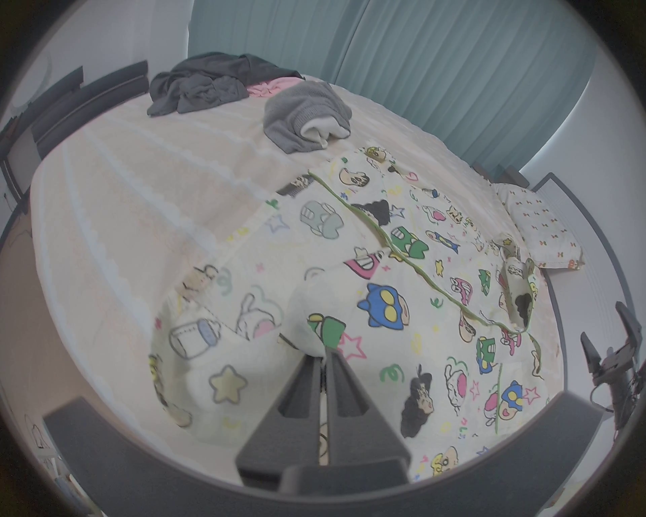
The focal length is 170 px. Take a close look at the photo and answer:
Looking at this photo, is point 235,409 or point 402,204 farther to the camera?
point 402,204

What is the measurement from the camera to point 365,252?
167 mm

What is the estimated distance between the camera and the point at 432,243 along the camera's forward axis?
0.673 feet

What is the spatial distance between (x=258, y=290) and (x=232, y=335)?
3.7 centimetres

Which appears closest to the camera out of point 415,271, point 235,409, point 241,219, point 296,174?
point 235,409

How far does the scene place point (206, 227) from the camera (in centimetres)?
13.3

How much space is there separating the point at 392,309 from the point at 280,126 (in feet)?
0.97

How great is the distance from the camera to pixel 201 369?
8.4cm

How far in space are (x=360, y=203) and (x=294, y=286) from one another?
129mm

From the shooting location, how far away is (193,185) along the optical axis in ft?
0.50

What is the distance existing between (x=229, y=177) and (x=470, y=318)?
13.17 inches

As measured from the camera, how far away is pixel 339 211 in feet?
0.61

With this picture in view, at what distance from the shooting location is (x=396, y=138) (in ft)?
1.47

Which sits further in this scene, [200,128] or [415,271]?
[200,128]

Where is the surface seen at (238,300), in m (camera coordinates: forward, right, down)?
(0.114, -0.059, 0.030)

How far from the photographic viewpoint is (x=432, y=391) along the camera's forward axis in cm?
11.5

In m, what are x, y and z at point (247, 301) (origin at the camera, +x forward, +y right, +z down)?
(0.116, -0.052, 0.030)

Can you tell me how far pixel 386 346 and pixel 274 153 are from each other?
0.27 metres

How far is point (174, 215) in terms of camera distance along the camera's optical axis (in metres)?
0.13

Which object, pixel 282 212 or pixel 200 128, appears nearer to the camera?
pixel 282 212

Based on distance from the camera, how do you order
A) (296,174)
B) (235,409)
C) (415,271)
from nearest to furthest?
(235,409) → (415,271) → (296,174)

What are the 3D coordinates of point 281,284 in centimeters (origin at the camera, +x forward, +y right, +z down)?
(13.0, -3.0, 2.0)

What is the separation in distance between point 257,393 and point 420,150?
666mm
